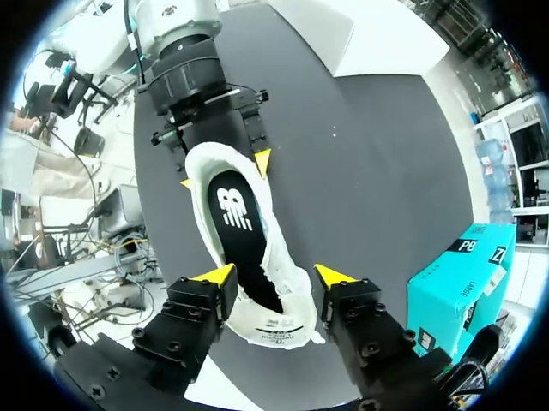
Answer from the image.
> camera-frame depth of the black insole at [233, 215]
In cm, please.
Approximately 21.6 cm.
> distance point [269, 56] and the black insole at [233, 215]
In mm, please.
Approximately 311 mm.
